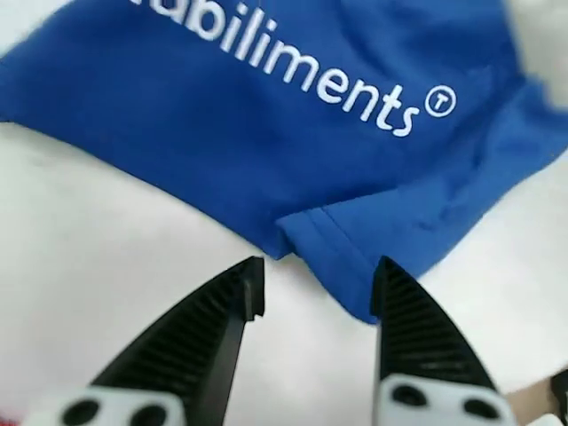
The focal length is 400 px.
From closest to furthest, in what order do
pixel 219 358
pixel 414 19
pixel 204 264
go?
pixel 219 358
pixel 414 19
pixel 204 264

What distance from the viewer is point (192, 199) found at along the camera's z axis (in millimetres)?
200

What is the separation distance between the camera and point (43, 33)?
19.1cm

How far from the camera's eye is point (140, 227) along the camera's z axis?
20.9 centimetres

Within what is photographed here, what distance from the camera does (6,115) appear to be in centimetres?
20.4

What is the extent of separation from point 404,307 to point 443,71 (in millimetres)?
110

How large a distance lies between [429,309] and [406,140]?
0.304ft

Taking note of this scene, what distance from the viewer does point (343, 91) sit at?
176mm

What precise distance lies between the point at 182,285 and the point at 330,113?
0.383 feet

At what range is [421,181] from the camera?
0.593ft

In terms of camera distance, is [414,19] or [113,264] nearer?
[414,19]

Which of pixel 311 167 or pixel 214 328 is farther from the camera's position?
pixel 311 167

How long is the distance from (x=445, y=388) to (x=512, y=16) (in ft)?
0.486

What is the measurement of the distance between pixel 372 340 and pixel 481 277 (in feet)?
0.198

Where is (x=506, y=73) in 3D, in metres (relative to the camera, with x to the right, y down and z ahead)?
(0.090, -0.057, 0.163)

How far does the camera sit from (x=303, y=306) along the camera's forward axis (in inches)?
8.06

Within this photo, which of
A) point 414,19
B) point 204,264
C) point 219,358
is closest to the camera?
point 219,358

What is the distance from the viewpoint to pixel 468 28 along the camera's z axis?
161 mm

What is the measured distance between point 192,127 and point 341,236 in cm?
8.8

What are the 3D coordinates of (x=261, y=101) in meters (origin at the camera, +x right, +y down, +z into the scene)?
(-0.010, -0.051, 0.182)

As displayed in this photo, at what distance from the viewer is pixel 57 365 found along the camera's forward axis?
24.3cm

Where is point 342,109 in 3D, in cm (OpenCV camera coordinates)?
(2.6, -4.7, 17.8)

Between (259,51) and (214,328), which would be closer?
(214,328)
